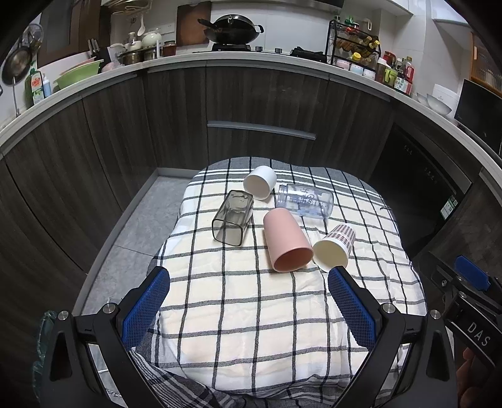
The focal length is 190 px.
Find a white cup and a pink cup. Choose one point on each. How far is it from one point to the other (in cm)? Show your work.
White cup: pixel (260, 182), depth ≈ 43.2 cm
Pink cup: pixel (286, 243), depth ≈ 30.4 cm
Offset in the image plane ≈ 12.3 cm
Depth offset = 43.2 - 30.4 = 12.8 cm
Total distance = √(offset in the image plane² + depth offset²) = √(12.3² + 12.8²) = 17.8 cm
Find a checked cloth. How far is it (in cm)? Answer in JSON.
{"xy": [239, 333], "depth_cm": 25.3}
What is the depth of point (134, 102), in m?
0.779
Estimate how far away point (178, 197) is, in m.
1.161
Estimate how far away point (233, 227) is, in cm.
39.8
